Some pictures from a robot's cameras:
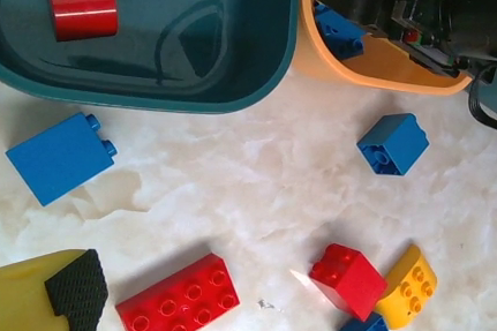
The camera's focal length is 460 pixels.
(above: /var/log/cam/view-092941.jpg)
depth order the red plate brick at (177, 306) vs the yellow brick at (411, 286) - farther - the yellow brick
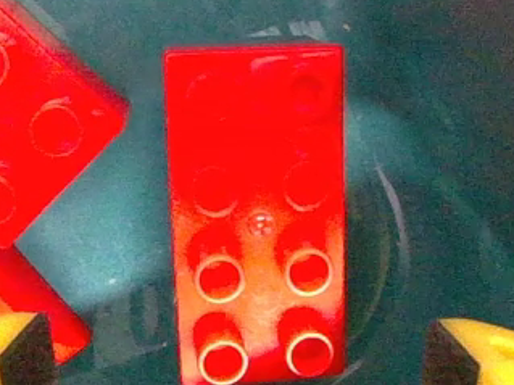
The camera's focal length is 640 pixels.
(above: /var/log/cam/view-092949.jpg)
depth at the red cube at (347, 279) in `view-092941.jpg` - 12 in
